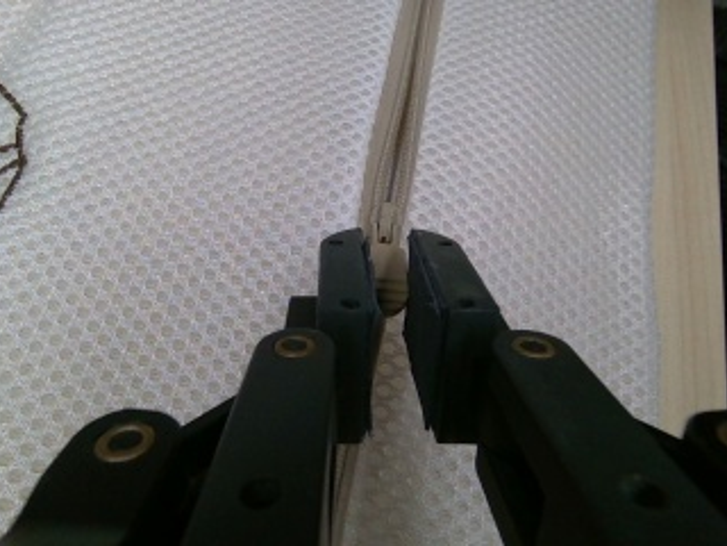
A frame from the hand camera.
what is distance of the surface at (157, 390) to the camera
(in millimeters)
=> 116 millimeters.
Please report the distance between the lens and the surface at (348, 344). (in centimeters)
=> Looks like 7.8 centimeters.
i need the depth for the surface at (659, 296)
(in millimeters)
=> 142 millimeters from the camera.
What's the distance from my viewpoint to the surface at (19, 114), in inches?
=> Roughly 5.3 inches.
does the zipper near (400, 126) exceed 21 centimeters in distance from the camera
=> no
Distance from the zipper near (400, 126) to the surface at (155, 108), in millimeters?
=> Around 72 millimeters.
